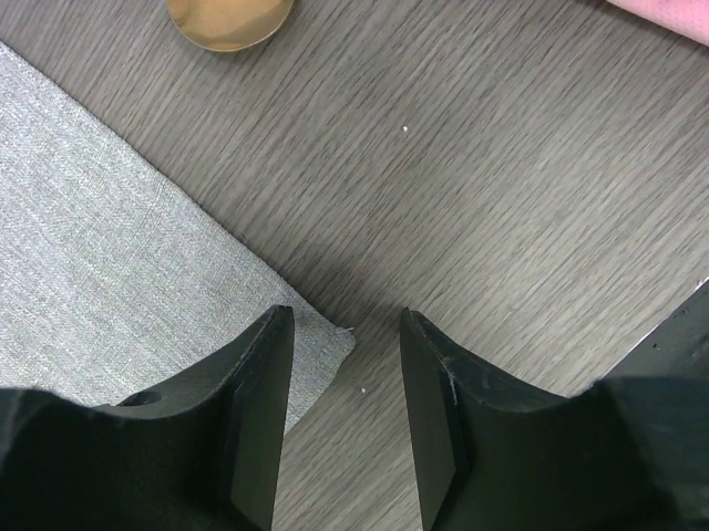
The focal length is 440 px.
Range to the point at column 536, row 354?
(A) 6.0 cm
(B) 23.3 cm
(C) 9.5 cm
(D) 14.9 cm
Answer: D
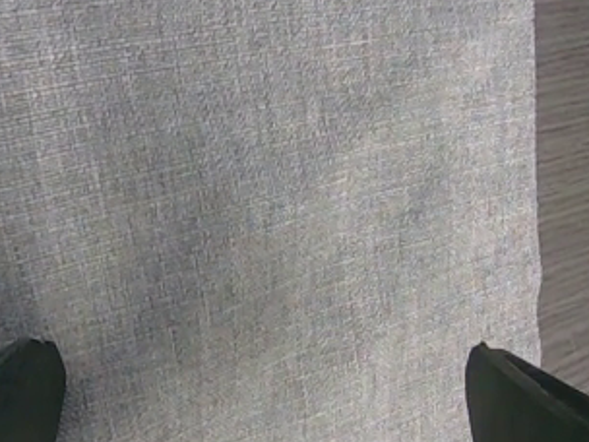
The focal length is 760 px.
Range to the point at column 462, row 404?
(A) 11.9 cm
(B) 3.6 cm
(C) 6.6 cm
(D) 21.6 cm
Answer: D
